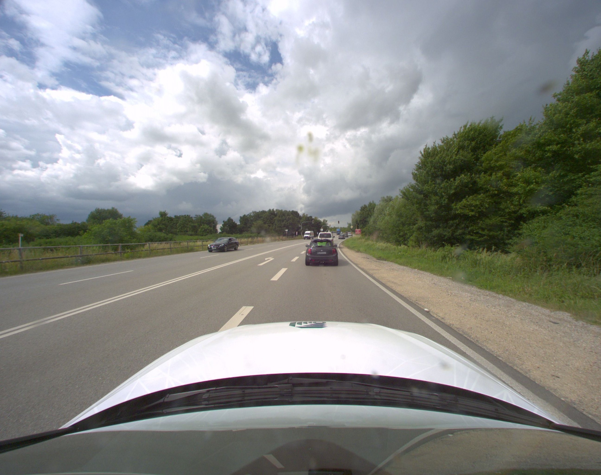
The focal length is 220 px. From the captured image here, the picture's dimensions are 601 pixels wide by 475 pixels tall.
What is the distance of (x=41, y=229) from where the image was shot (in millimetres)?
38162

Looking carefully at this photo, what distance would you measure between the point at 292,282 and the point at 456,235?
46.0 feet

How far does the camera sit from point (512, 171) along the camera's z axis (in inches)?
527

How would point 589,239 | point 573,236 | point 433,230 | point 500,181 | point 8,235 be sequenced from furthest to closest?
point 8,235, point 433,230, point 500,181, point 573,236, point 589,239

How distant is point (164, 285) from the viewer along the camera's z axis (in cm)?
723

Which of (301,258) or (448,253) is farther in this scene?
(301,258)

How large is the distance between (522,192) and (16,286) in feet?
73.7

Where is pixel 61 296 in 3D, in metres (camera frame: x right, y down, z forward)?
(-6.65, 1.62, 6.16)

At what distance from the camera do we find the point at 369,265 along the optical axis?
39.9ft

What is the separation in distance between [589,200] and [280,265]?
13.3 metres

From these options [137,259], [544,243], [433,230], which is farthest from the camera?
[433,230]

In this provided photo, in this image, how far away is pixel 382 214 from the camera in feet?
128

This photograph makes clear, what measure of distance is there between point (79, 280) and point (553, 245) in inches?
675

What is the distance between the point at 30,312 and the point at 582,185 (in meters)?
24.2

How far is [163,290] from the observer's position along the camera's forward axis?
6.64 m

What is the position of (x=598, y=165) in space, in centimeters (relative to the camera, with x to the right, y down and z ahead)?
(1305, -308, 998)

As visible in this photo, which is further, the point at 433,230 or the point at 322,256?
the point at 433,230

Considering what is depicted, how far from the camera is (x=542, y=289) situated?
6.18 m

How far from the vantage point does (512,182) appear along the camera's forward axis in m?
13.9

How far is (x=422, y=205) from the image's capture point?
16791mm

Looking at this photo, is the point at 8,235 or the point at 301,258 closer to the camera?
the point at 301,258

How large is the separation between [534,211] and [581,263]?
6.67m

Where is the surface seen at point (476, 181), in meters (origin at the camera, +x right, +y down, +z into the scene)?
(11.90, -3.77, 15.58)
